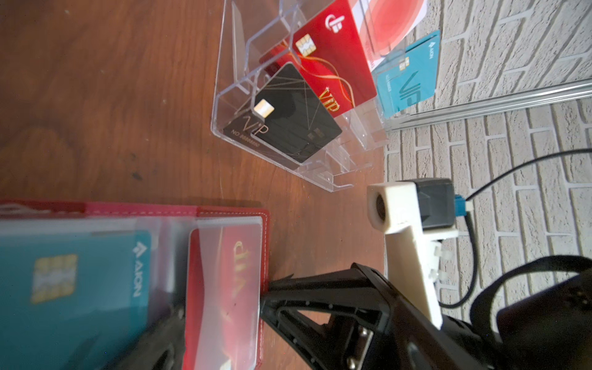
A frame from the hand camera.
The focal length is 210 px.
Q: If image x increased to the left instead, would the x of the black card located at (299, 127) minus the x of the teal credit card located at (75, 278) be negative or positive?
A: negative
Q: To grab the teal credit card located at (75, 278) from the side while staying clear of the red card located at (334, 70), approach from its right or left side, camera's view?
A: left
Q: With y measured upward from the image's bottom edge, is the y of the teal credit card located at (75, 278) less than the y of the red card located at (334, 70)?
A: yes
